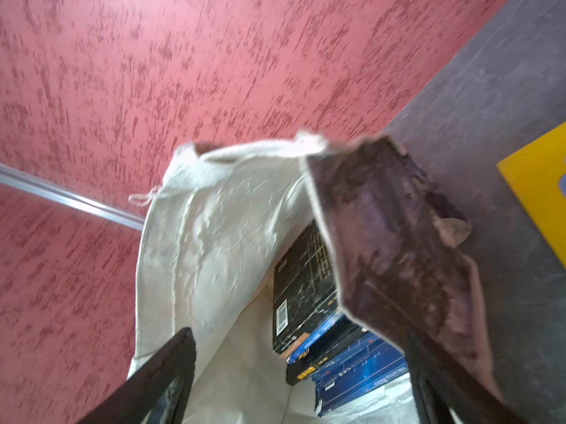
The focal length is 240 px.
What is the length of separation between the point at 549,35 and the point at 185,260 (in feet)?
1.561

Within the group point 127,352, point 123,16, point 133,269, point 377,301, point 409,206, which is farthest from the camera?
point 133,269

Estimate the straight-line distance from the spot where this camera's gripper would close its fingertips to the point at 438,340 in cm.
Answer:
9.4

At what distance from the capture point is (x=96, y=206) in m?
0.786

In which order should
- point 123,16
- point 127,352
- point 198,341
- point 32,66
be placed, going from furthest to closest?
point 127,352 → point 32,66 → point 123,16 → point 198,341

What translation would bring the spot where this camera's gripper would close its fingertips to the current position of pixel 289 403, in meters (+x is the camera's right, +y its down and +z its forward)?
(0.005, 0.219, 0.267)

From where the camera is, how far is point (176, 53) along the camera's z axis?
1.477 ft

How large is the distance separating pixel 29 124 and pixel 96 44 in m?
0.309

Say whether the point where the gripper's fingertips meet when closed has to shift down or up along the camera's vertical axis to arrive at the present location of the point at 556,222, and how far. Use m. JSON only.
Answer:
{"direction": "up", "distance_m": 0.040}

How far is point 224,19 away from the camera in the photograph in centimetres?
40.6

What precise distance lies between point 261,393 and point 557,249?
14.60 inches

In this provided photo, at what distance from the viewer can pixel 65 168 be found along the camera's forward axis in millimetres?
694

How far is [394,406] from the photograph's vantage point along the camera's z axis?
0.260m

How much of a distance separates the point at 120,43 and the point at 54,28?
0.108 m

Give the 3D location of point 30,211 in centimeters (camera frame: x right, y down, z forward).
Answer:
(-70.8, -0.1, 71.1)

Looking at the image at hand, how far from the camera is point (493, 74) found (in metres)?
0.318

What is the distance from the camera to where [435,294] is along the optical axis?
6.10 inches

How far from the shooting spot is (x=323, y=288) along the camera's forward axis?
11.21 inches

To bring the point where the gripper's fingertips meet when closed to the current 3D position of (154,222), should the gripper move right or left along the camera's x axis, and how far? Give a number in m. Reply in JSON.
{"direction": "left", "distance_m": 0.098}

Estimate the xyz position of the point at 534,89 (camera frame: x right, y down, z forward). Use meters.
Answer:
(0.300, -0.136, 0.264)

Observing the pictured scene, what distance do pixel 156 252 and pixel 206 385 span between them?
0.205 meters

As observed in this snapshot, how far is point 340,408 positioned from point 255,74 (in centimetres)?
53.6

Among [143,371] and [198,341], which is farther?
[198,341]

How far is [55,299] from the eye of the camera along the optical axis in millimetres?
643

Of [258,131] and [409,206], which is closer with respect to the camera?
[409,206]

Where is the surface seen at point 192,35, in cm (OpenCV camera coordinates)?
(-15.8, -29.3, 42.8)
